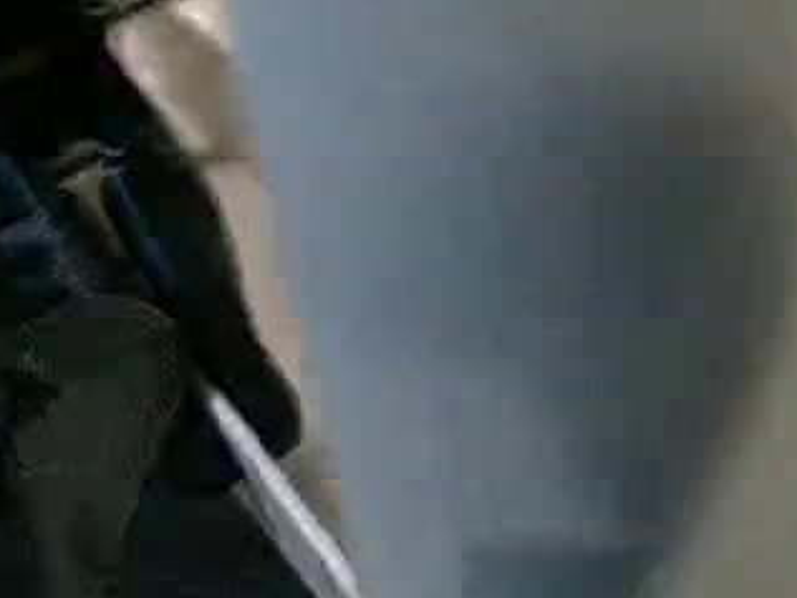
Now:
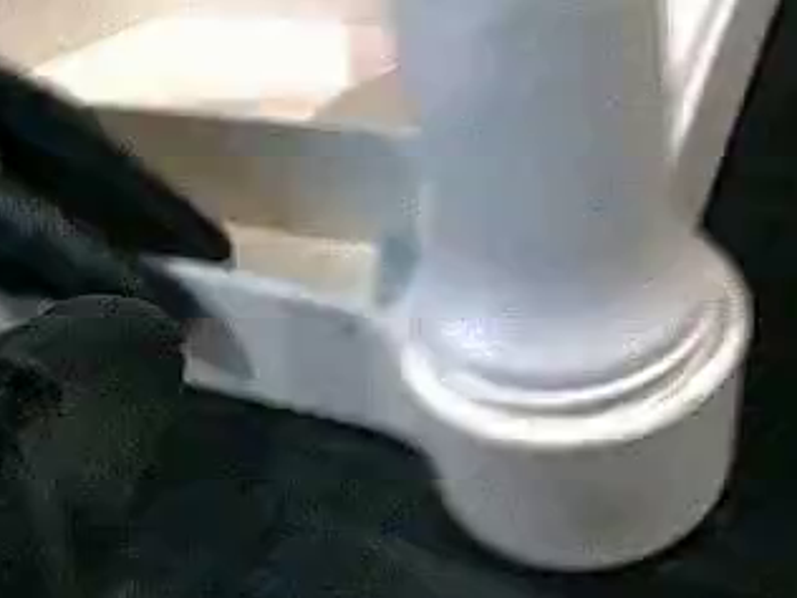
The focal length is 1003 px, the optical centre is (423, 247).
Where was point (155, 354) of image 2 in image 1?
on the gripper
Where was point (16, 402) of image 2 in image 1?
on the gripper
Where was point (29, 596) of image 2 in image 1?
on the gripper
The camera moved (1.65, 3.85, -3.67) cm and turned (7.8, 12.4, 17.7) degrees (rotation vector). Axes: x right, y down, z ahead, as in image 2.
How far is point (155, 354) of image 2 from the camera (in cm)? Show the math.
Match in image 1: it moves with the camera, so can't triangulate
Estimated depth ≈ 9.1 cm
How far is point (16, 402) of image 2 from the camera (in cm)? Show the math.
Match in image 1: it moves with the camera, so can't triangulate
Estimated depth ≈ 7.1 cm
